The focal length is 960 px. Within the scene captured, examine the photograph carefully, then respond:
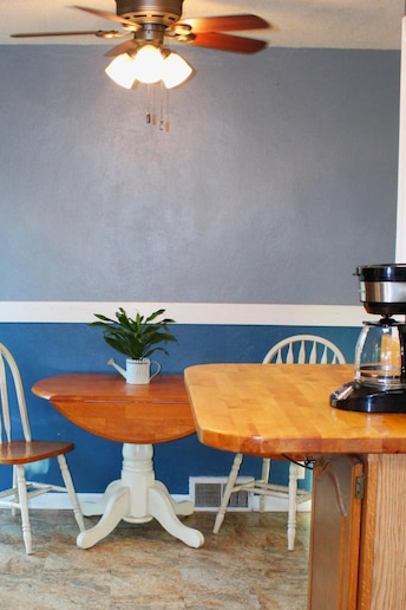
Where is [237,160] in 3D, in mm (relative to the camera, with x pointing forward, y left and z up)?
(4433, -153, 648)

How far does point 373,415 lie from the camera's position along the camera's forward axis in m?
1.96

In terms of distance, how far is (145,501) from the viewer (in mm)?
4098

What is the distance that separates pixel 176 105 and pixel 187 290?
2.71ft

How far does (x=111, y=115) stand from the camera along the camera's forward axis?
440 cm

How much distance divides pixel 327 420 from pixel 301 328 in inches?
104

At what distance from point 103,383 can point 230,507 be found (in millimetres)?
909

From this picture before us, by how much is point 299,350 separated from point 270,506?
29.9 inches

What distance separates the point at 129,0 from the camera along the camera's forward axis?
11.1ft

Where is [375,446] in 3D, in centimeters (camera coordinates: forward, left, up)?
(174, -31, -25)

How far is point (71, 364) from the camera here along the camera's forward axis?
175 inches

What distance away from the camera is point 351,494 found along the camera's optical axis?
71.4 inches

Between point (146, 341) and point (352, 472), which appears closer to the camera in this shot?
point (352, 472)

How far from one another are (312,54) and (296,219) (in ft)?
2.37

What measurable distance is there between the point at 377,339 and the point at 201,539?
2078mm

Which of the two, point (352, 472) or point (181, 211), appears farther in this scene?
point (181, 211)

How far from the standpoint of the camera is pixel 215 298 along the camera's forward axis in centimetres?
447

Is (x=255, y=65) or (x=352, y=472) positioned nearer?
(x=352, y=472)

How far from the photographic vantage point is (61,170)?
440 cm

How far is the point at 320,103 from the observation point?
14.6ft

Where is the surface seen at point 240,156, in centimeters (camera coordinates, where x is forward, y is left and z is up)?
(444, -16, 66)
